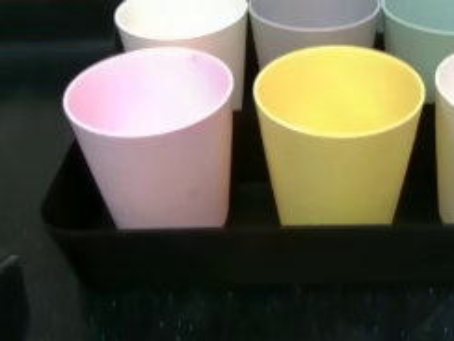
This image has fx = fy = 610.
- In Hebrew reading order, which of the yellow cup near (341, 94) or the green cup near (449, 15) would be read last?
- The yellow cup.
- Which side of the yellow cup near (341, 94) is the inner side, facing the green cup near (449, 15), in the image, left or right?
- Right.
